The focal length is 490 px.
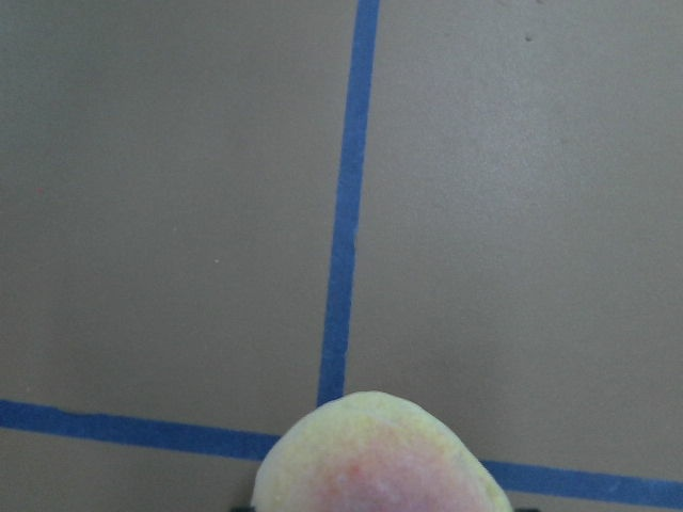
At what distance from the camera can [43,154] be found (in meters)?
0.208

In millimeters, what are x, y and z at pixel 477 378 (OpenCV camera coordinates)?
(53, 48, 192)

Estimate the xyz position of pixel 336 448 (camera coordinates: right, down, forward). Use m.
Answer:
(-0.002, 0.060, 0.153)

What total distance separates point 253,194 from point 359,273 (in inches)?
2.17

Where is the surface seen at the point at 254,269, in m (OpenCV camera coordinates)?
(-0.035, 0.006, 0.199)

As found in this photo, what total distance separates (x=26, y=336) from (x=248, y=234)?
9.5 cm

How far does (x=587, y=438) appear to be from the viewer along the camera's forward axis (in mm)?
188

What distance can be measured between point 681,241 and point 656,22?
0.104m

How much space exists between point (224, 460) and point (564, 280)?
0.151 m

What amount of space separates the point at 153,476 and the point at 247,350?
5.7 centimetres

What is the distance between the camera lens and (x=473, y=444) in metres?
0.187

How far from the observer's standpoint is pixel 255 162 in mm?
209

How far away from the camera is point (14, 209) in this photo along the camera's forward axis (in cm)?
20.3

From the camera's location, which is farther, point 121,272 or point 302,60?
point 302,60

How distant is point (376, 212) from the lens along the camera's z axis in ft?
0.673

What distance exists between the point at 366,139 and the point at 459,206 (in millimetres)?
49

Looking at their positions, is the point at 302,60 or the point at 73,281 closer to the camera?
the point at 73,281

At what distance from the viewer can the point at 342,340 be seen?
7.65 inches

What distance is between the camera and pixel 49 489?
0.594ft

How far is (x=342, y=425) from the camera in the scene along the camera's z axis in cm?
15.9

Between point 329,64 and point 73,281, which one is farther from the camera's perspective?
point 329,64
